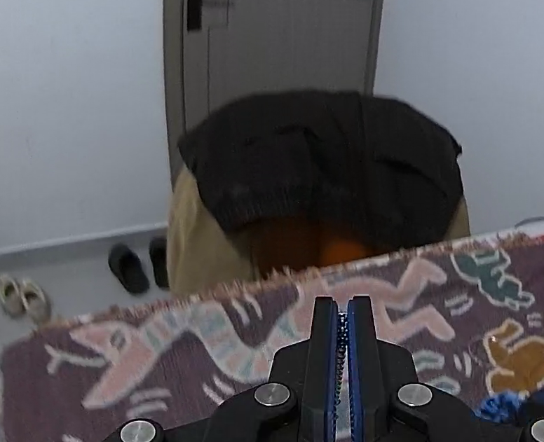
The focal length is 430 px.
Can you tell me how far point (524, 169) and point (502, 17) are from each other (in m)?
0.462

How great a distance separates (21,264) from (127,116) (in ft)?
2.692

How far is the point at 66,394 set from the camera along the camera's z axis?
39.6cm

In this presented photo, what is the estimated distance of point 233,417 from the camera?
0.076m

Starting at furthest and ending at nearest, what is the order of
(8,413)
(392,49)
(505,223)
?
(392,49), (505,223), (8,413)

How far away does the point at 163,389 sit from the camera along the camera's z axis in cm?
41.9

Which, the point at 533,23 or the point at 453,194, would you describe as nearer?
the point at 453,194

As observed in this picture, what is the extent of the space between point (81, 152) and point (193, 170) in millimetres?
1109

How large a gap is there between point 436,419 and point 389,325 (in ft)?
1.472

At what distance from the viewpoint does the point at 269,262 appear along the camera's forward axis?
73.2 cm

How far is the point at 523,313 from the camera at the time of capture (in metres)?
0.493

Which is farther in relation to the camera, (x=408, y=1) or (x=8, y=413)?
(x=408, y=1)

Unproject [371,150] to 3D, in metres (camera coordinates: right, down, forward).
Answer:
(0.164, -0.117, 0.697)

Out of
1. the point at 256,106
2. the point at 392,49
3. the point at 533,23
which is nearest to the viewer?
the point at 256,106

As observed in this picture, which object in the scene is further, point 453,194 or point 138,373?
point 453,194

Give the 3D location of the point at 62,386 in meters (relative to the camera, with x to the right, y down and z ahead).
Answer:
(-0.231, 0.177, 0.402)

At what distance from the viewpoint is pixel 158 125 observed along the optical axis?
63.20 inches

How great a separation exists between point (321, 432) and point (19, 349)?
0.467 metres

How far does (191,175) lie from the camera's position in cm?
67.5

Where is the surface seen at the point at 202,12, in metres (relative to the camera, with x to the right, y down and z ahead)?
(-0.272, -0.745, 1.423)

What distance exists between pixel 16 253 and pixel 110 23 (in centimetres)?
103.2

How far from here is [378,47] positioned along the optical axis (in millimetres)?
1693

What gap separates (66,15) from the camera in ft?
4.165
